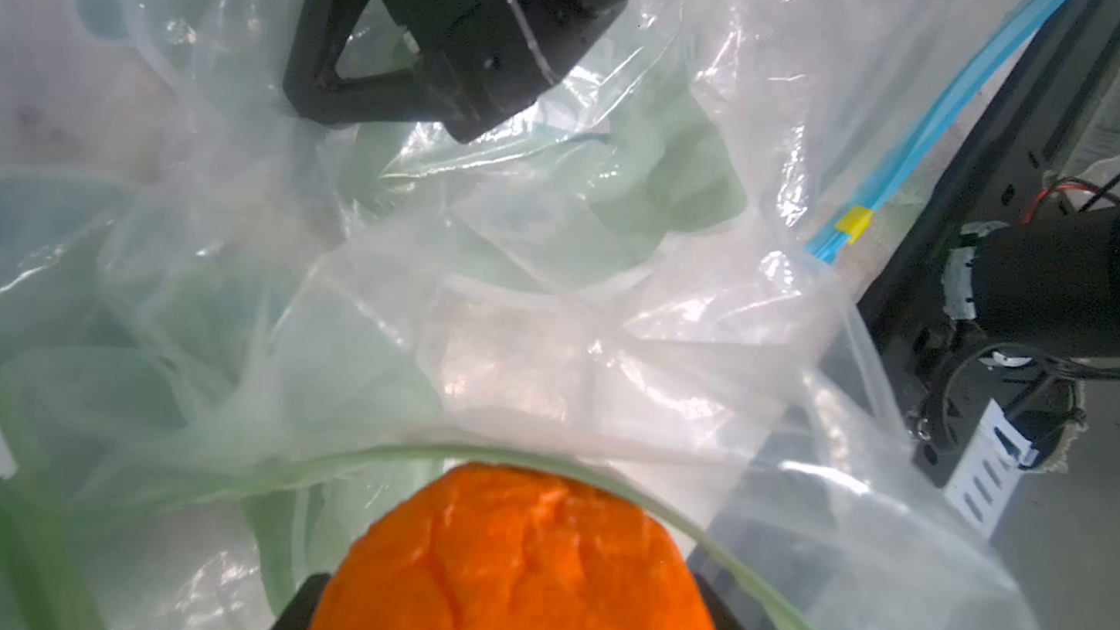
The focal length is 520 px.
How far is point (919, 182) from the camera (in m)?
0.278
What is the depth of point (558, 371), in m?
0.201
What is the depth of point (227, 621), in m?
0.162
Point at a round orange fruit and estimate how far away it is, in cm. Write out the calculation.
Location: (524, 579)
Endpoints: (317, 607), (704, 607)
Size in pixels = 704 - 317 = 387 px
True size ≈ 5.5 cm
Depth = focal length × true size / size in pixels = 520 × 5.5 / 387 = 7.4 cm
